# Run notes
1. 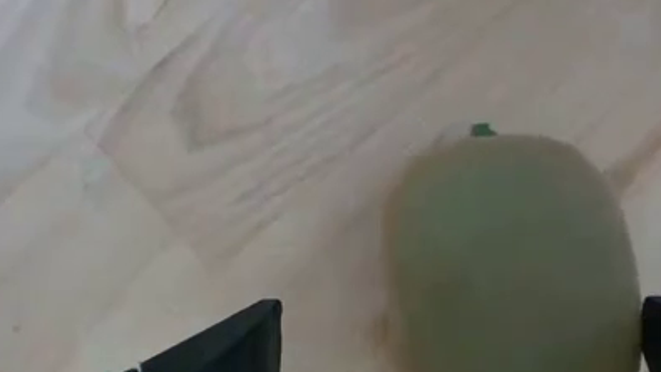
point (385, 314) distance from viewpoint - 13cm.
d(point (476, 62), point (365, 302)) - 6cm.
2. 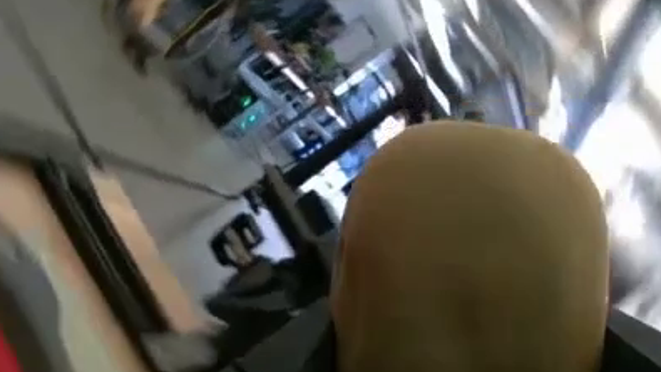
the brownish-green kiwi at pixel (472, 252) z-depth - 8cm.
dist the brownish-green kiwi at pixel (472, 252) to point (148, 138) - 371cm.
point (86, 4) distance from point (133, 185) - 174cm.
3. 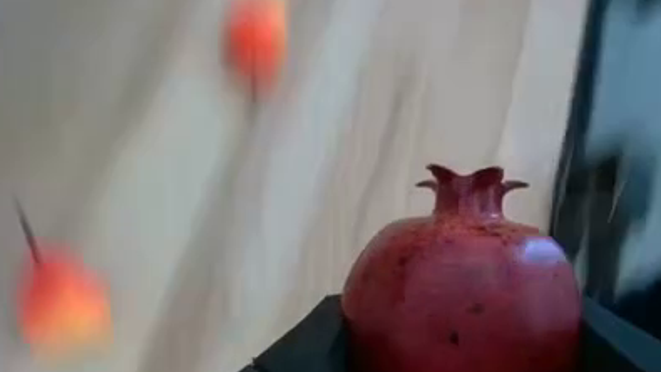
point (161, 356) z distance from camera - 23cm.
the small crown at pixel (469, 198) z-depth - 10cm.
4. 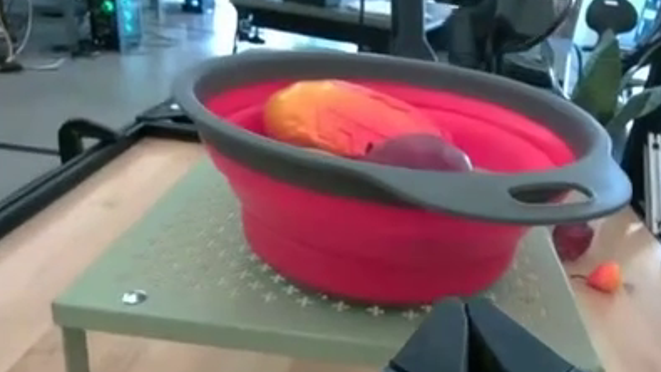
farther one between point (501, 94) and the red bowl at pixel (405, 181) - Point (501, 94).
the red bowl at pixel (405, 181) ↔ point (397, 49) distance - 64cm.
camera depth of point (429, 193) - 16cm.
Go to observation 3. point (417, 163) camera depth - 29cm.
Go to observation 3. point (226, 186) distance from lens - 26cm.
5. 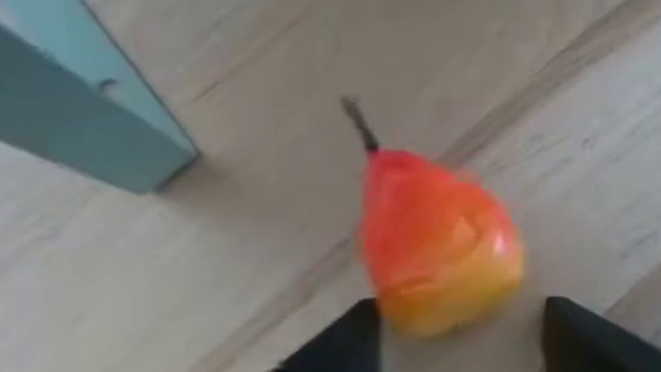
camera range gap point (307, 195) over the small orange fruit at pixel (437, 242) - 3cm.
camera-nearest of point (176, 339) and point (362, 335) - Point (362, 335).
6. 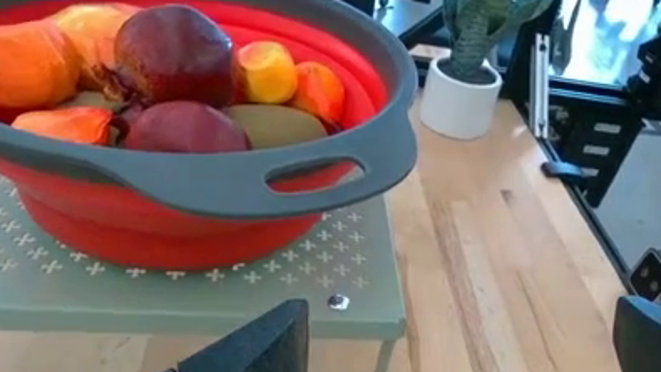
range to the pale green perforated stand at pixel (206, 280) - 24cm.
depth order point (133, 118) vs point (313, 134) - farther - Point (313, 134).
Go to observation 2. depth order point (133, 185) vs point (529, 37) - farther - Point (529, 37).
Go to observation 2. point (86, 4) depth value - 408cm.
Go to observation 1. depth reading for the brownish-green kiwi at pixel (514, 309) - 10cm.
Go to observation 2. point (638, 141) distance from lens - 309cm.
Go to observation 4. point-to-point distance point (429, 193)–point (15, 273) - 46cm.
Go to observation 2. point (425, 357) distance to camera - 8cm.
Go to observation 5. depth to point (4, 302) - 14cm.
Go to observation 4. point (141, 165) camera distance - 75cm.
